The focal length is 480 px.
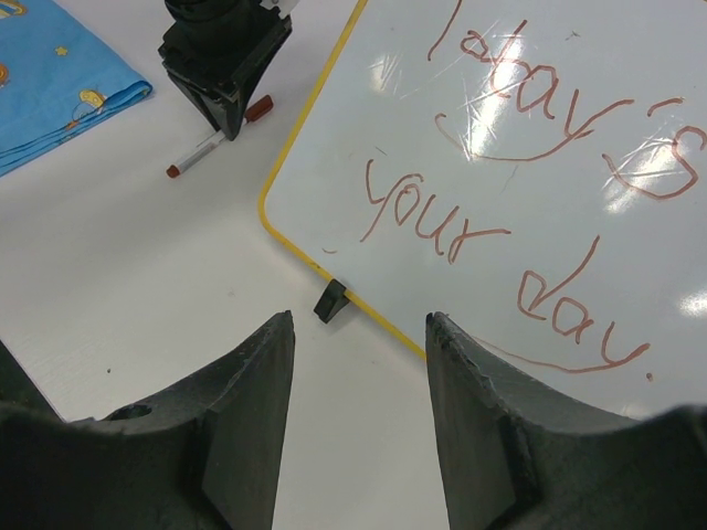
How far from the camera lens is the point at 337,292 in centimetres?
35.9

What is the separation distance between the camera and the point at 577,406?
0.077m

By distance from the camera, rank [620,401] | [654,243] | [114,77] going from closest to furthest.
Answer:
[654,243], [620,401], [114,77]

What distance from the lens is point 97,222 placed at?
405 millimetres

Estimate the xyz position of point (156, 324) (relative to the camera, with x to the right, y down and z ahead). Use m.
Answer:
(-0.150, 0.045, 0.366)

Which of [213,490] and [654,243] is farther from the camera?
[654,243]

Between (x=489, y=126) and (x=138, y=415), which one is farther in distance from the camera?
(x=489, y=126)

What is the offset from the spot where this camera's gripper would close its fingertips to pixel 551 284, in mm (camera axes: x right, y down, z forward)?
(127, -5, 156)

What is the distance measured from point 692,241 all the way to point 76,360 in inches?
16.11

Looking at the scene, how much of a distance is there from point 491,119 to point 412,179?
65 mm

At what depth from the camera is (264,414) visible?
4.02 inches

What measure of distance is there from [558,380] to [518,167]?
0.143 meters

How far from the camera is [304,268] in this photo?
0.409 meters

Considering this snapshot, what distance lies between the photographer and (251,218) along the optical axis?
1.407 ft

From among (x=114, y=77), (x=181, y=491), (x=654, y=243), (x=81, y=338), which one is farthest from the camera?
(x=114, y=77)

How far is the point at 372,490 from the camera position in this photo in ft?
1.068

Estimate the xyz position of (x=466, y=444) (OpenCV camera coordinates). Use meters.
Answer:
(0.022, 0.034, 0.090)

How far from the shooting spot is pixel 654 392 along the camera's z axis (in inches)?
11.40

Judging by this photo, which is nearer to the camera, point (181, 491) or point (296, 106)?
point (181, 491)

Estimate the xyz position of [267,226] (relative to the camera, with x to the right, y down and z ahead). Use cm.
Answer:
(-6.9, -3.1, 39.1)

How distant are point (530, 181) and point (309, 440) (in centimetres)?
23.1

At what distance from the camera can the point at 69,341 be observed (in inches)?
13.82

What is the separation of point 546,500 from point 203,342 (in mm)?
337

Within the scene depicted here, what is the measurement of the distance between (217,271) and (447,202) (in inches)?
7.74

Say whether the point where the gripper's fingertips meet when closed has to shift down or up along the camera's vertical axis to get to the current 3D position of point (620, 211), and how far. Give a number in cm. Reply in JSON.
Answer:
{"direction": "up", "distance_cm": 4.9}

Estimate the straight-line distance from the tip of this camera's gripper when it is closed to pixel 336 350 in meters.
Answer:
0.231

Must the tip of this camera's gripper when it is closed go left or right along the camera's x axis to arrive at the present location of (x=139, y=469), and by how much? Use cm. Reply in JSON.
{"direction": "left", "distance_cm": 2.5}
